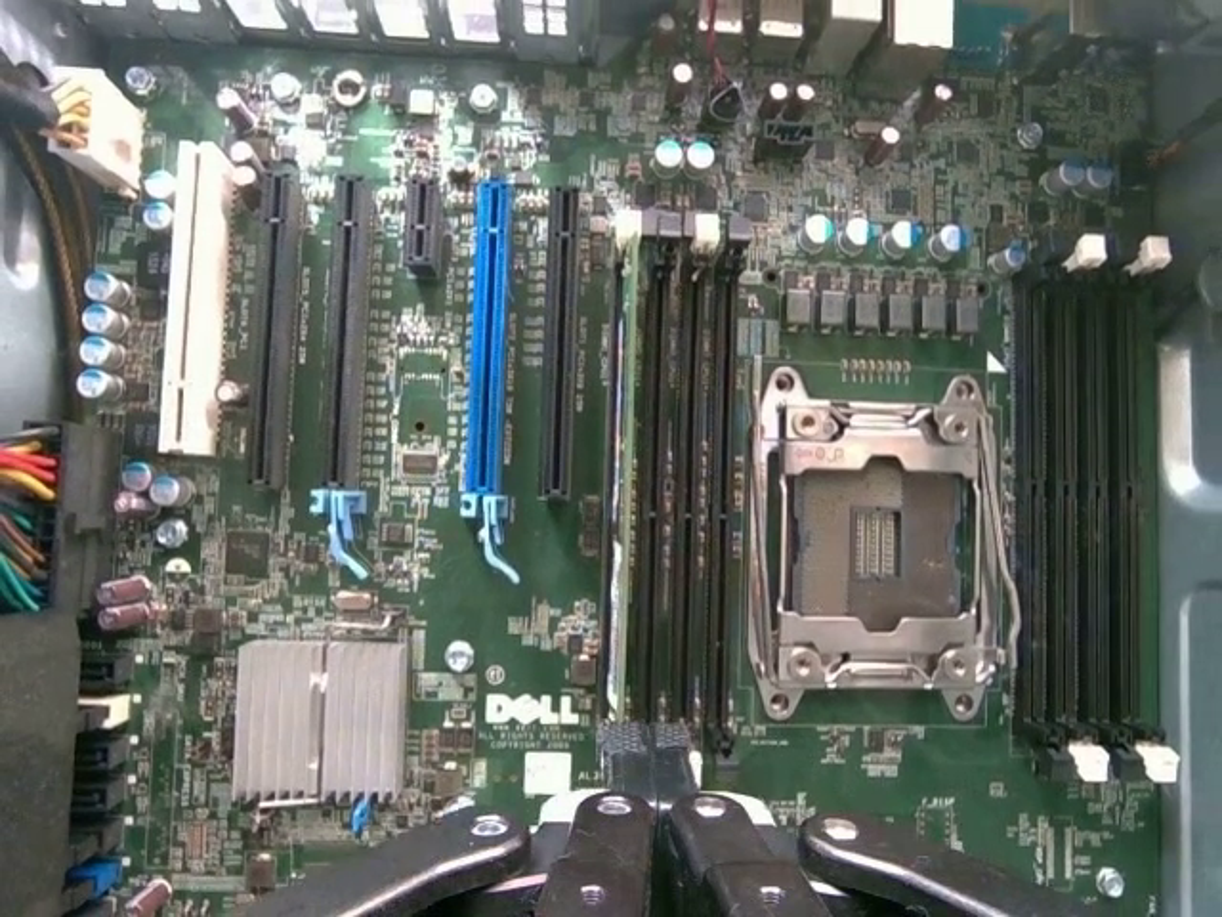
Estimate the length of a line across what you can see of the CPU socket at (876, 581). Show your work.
True size ≈ 8.4 cm
Opposite edges: (876, 404), (876, 688)
Size in the image = 688 - 404 = 284 px
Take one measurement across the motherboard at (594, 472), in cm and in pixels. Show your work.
True size ≈ 30.4 cm
Opposite edges: (123, 472), (1152, 472)
Size in the image = 1152 - 123 = 1029 px
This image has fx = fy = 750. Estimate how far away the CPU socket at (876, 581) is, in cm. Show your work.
Depth = focal length × true size / size in the image = 750 × 8.4 / 284 = 22.2 cm
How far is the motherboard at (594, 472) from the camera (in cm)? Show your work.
Depth = focal length × true size / size in the image = 750 × 30.4 / 1029 = 22.2 cm
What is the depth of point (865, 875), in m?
0.080
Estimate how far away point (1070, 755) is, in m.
0.210
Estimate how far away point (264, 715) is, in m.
0.203
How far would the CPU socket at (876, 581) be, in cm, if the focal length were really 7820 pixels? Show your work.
Depth = focal length × true size / size in the image = 7820 × 8.4 / 284 = 231.3 cm
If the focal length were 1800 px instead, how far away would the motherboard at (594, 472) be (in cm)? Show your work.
Depth = focal length × true size / size in the image = 1800 × 30.4 / 1029 = 53.2 cm
